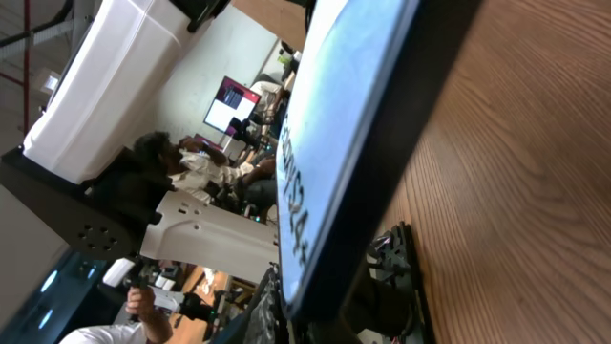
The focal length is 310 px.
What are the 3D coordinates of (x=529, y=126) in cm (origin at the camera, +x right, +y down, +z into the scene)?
(30.3, -5.9, 41.0)

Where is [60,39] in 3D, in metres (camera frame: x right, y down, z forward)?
(-2.812, -1.520, 3.561)

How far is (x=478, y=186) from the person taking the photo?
17.15 inches

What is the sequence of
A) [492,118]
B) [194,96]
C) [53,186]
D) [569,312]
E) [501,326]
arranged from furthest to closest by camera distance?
[194,96]
[492,118]
[501,326]
[569,312]
[53,186]

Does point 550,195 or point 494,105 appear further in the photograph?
point 494,105

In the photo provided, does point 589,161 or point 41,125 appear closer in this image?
point 41,125

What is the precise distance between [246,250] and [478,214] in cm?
30.9

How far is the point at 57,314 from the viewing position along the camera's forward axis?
3857mm

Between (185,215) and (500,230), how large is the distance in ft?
1.201

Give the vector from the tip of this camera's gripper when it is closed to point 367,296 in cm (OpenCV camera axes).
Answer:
(7.4, 11.0, 26.0)

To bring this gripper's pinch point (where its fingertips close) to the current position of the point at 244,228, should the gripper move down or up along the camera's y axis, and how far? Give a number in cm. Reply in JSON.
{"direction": "down", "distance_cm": 2.9}

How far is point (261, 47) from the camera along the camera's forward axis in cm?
406.7

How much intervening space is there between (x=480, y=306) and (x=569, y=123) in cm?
23.9

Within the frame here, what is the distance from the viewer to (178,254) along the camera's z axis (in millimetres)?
312

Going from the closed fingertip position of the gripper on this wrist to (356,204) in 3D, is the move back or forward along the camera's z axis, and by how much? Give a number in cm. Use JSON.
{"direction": "back", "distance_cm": 5.3}

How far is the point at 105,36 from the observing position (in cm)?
21.0

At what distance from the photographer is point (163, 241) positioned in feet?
0.996

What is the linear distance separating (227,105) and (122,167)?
3227mm

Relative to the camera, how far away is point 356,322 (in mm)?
347

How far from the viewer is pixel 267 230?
0.360 meters

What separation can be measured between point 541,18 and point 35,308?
17.347ft

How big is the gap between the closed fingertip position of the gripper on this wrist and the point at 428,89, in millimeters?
75

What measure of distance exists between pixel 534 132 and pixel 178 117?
4.253 meters

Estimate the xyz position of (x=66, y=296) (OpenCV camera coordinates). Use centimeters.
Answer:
(-303.2, 161.6, 393.2)

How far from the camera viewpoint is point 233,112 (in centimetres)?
338.6

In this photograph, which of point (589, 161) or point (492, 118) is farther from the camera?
point (492, 118)

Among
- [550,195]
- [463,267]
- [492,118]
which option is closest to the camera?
[550,195]
